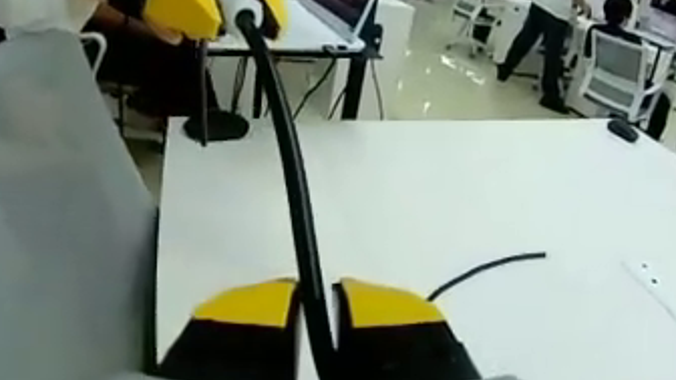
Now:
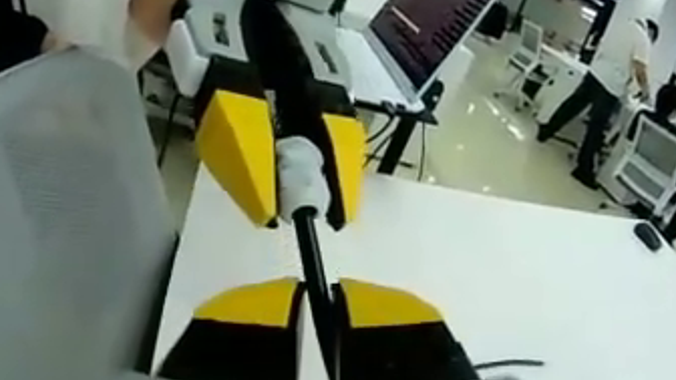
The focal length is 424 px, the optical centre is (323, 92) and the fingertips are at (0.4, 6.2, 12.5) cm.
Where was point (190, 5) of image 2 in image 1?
out of view
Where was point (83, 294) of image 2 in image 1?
[67, 265]
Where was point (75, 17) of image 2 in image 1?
out of view
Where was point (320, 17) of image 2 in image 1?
out of view
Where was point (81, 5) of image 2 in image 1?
out of view
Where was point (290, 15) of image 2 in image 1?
out of view
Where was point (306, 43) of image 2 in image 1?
out of view
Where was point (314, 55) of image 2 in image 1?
out of view
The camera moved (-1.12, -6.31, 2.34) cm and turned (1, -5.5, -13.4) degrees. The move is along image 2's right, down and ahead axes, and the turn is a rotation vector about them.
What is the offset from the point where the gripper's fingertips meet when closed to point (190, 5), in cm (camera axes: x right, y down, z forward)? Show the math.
In image 1: out of view, so can't triangulate
Depth: about 17.7 cm
Right of the camera: about -5.9 cm
Down from the camera: about -3.9 cm
Offset = (right, down, depth) - fingertips = (-5.9, -3.9, 17.7) - (0.4, 6.2, 12.5) = (-6.3, -10.1, 5.2) cm
Is that point where the fingertips would close? no
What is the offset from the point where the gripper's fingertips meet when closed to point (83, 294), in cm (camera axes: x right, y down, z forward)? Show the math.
In image 1: (67, 265)
Lens distortion: too large to triangulate
Depth: about 26.7 cm
Right of the camera: about -18.9 cm
Down from the camera: about 15.9 cm
Offset = (right, down, depth) - fingertips = (-18.9, 15.9, 26.7) - (0.4, 6.2, 12.5) = (-19.3, 9.7, 14.2) cm
Is that point where the fingertips would close? no
